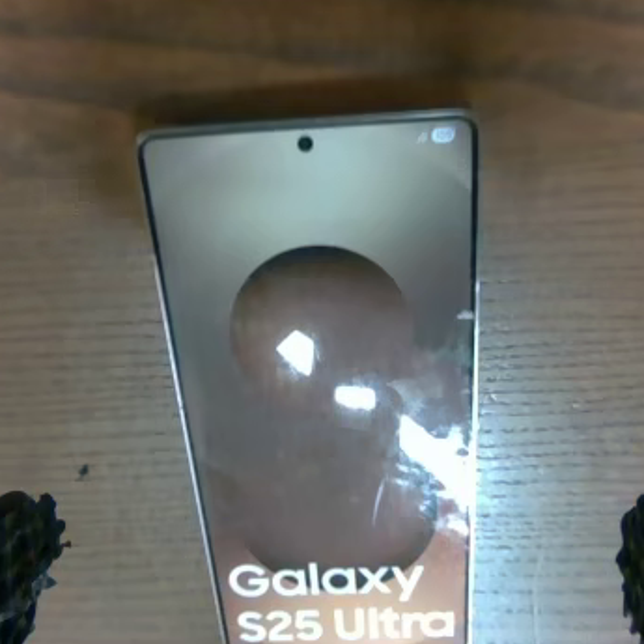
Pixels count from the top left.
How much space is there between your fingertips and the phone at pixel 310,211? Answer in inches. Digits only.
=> 2.9
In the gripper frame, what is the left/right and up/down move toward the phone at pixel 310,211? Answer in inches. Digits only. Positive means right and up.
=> (-0.2, 1.2)
